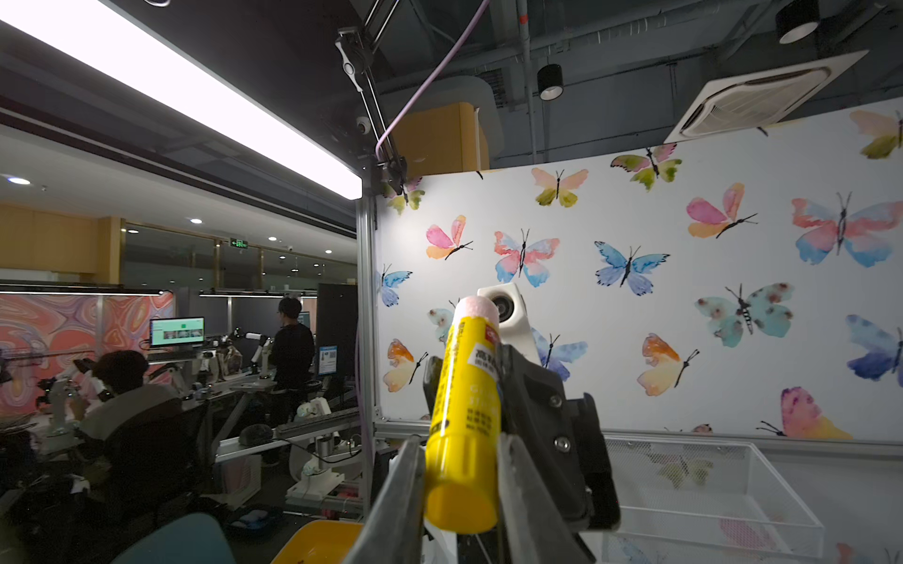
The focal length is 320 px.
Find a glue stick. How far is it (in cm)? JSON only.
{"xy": [465, 426], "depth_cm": 9.9}
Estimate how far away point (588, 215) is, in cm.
68.9
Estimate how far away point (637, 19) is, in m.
1.966
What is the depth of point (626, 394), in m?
0.641
